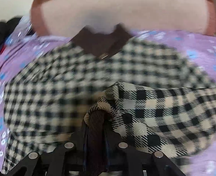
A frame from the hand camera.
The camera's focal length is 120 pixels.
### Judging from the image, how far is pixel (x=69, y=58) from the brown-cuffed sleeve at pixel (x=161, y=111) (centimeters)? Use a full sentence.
Pixel (x=69, y=58) and the brown-cuffed sleeve at pixel (x=161, y=111) sit about 26.3 centimetres from each other.

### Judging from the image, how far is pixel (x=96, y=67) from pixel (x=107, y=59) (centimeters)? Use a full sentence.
Pixel (x=96, y=67) and pixel (x=107, y=59) sit about 3.3 centimetres from each other.

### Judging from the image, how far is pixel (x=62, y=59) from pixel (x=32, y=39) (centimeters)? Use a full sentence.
Pixel (x=62, y=59) and pixel (x=32, y=39) sit about 25.1 centimetres from each other.

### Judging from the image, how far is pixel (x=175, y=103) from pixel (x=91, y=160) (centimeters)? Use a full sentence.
Pixel (x=175, y=103) and pixel (x=91, y=160) sit about 16.1 centimetres from each other.

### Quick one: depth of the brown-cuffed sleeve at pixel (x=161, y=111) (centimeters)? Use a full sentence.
The distance between the camera and the brown-cuffed sleeve at pixel (x=161, y=111) comes out to 17.0 centimetres.

